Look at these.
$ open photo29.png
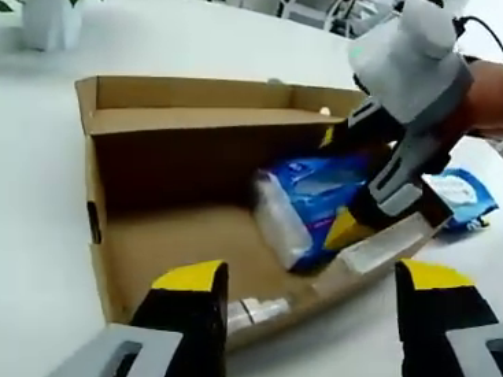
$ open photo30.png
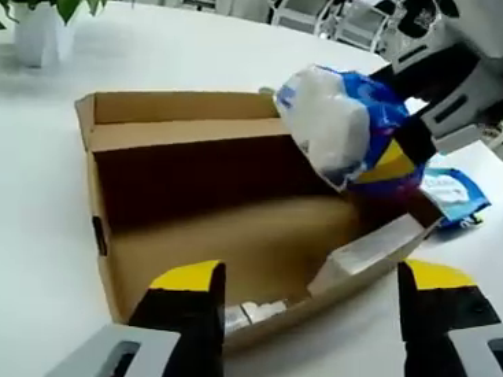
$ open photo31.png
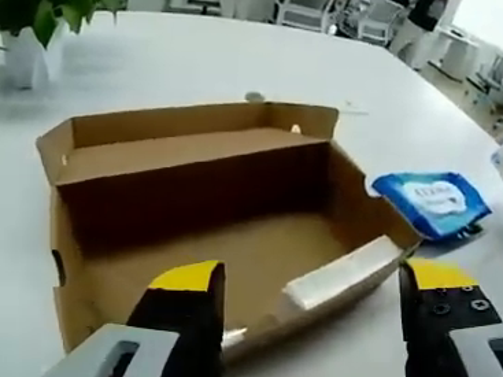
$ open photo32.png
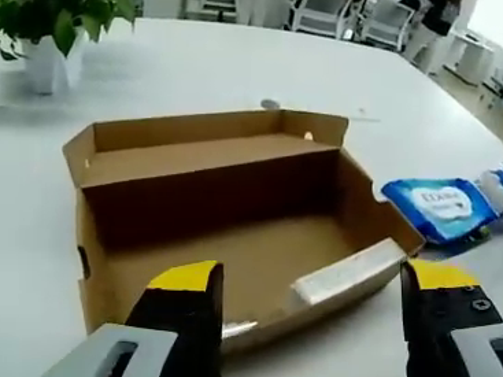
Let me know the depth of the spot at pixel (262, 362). Close to 23.3 cm.
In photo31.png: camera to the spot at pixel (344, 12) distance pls Looks like 273.0 cm.
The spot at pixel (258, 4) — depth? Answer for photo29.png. Estimated at 246.0 cm.
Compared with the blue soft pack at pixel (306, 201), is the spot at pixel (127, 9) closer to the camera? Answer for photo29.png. nope
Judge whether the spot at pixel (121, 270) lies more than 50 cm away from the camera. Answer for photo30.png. nope
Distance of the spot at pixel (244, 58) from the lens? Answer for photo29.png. Roughly 57.2 cm.
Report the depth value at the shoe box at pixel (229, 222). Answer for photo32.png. It's roughly 34.0 cm from the lens.
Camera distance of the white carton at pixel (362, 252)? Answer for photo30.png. About 22.6 cm.
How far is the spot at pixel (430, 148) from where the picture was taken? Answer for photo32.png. Close to 52.1 cm.
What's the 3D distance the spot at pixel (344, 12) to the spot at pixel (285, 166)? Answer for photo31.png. Best guess: 326.7 cm.
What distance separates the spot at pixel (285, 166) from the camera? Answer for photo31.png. 30.9 cm from the camera.
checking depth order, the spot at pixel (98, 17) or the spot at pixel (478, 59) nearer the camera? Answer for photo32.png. The spot at pixel (98, 17), by the look of it.
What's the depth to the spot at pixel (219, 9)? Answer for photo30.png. Approximately 251.2 cm.
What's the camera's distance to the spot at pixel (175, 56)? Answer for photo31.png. 60.8 cm, roughly.
